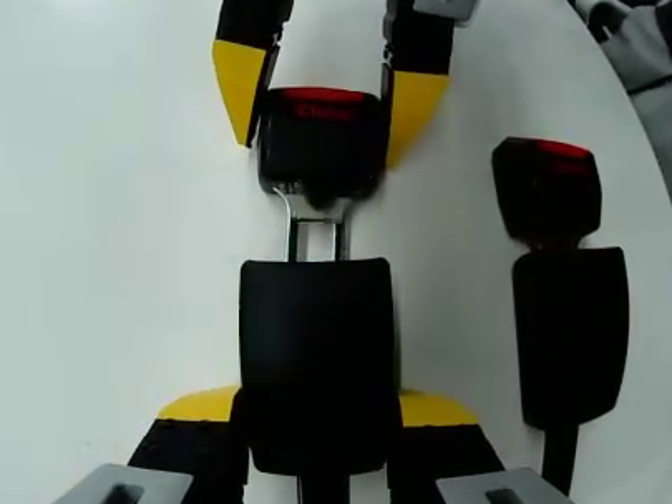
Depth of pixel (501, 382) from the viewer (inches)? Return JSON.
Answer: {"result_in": 5.2}
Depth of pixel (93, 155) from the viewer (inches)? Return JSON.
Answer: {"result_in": 5.8}
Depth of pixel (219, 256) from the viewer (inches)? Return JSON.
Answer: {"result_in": 5.5}
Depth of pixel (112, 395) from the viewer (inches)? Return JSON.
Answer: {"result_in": 4.7}
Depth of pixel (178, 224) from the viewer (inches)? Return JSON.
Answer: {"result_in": 5.5}
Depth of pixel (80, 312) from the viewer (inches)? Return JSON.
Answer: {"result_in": 5.0}
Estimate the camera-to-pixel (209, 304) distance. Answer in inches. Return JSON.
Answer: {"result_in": 5.2}
